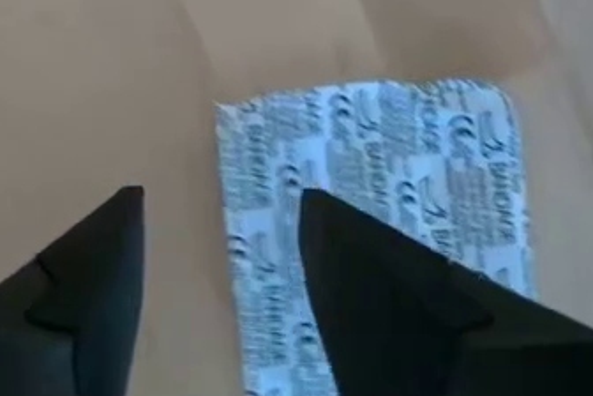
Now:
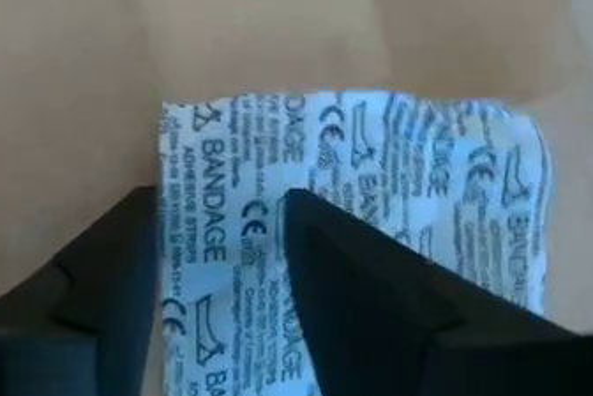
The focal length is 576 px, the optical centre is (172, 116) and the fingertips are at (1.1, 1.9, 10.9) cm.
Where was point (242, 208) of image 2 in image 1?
[278, 170]
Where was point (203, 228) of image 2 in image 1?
[251, 186]
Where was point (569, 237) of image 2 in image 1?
[550, 179]
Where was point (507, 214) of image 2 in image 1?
[488, 162]
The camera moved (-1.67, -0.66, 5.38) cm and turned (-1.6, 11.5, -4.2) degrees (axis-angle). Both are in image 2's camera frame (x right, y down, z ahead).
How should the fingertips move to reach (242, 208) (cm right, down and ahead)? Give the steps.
In image 1: (278, 170)
Lens distortion: small
With the camera's turn undone = (278, 170) rotated by (1.6, -11.5, 4.2) degrees = (158, 156)
Disparity in x = 158 - 242 = -84 px
Pixels from centre = 158 - 172 = -14 px
Depth = (focal length * move right - pixels from centre * move ahead) / disparity = (576 * (-1.67) - (-14) * 5.38) / (-84) = (-961.92 - (-75.32)) / (-84) = -886.6 / (-84) = 10.6 cm
Right of the camera = (x - centre x) * depth / focal length = (242 - 172) * 10.6 / 576 = 1.3 cm
Down from the camera = (y - centre y) * depth / focal length = (208 - 116) * 10.6 / 576 = 1.7 cm
From the fingertips = (right, down, depth) - fingertips = (1.3, 1.7, 10.6) - (1.1, 1.9, 10.9) = (0.2, -0.2, -0.3) cm
Between the fingers? yes
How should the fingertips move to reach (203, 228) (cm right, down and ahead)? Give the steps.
In image 1: (251, 186)
Lens distortion: small
With the camera's turn undone = (251, 186) rotated by (1.6, -11.5, 4.2) degrees = (130, 171)
Disparity in x = 130 - 203 = -73 px
Pixels from centre = 130 - 172 = -42 px
Depth = (focal length * move right - pixels from centre * move ahead) / disparity = (576 * (-1.67) - (-42) * 5.38) / (-73) = (-961.92 - (-225.96)) / (-73) = -735.96 / (-73) = 10.1 cm
Right of the camera = (x - centre x) * depth / focal length = (203 - 172) * 10.1 / 576 = 0.5 cm
Down from the camera = (y - centre y) * depth / focal length = (228 - 116) * 10.1 / 576 = 2.0 cm
From the fingertips = (right, down, depth) - fingertips = (0.5, 2.0, 10.1) - (1.1, 1.9, 10.9) = (-0.6, 0.1, -0.8) cm
Between the fingers? yes
